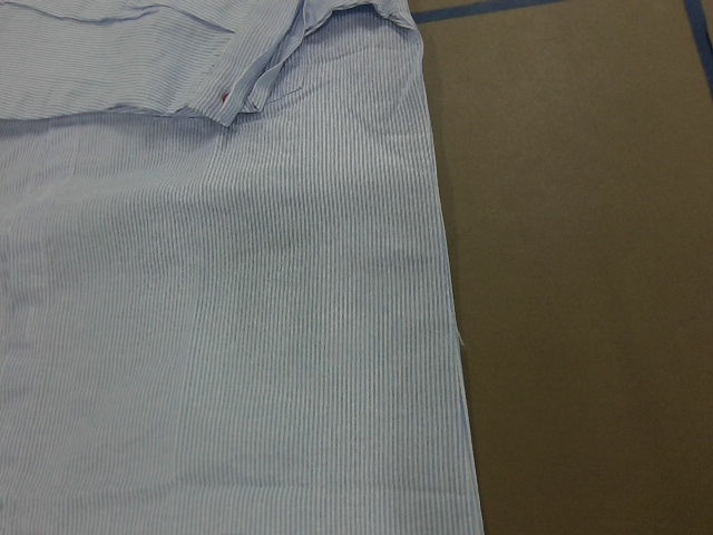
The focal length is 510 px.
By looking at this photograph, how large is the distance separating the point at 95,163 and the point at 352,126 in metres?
0.186

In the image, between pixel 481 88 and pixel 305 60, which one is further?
pixel 305 60

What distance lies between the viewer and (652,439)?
0.247 m

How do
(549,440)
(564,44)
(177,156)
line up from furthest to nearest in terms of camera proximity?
(177,156), (564,44), (549,440)

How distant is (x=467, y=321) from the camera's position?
0.281 m

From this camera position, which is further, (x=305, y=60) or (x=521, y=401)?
(x=305, y=60)

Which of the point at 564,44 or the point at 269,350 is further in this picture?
the point at 564,44

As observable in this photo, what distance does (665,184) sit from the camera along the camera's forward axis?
0.286 metres

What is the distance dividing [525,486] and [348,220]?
0.171 m

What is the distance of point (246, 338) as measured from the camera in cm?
30.0

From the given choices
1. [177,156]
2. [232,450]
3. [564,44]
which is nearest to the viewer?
[232,450]

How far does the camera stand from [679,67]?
1.010ft

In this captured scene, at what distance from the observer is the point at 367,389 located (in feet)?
0.909

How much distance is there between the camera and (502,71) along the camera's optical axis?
1.080 feet

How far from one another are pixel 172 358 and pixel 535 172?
24.0cm

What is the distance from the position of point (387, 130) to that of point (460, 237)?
88 mm

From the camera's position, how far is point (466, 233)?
0.978 feet

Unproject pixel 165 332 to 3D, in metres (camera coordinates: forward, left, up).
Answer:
(0.309, 0.116, -0.040)

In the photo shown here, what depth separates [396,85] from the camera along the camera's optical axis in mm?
337

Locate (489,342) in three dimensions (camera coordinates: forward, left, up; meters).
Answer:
(0.275, -0.070, -0.041)

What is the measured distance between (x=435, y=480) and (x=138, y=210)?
0.240 metres

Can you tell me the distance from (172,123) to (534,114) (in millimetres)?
244

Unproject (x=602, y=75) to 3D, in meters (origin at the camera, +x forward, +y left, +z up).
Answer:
(0.315, -0.150, 0.117)
